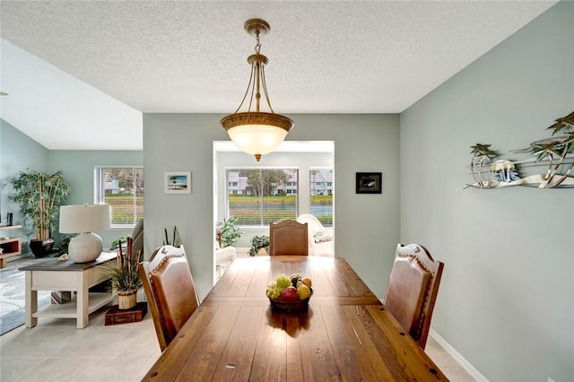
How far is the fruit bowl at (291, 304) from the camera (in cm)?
149.2
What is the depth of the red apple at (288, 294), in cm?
147.6
